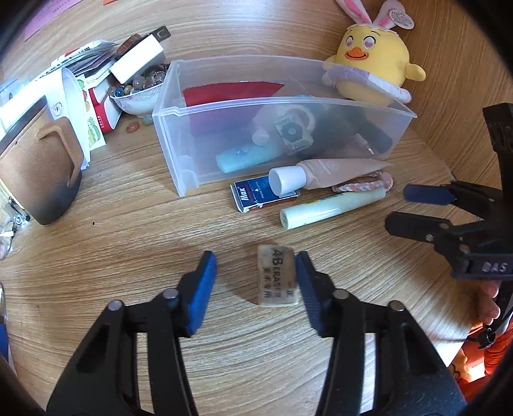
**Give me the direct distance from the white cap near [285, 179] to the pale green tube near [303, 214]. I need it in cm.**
approx. 2.8 cm

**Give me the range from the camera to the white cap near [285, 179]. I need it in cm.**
approx. 14.0 cm

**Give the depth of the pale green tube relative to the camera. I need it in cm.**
approx. 13.6 cm

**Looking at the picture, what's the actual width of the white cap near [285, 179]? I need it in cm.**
approx. 2.0 cm

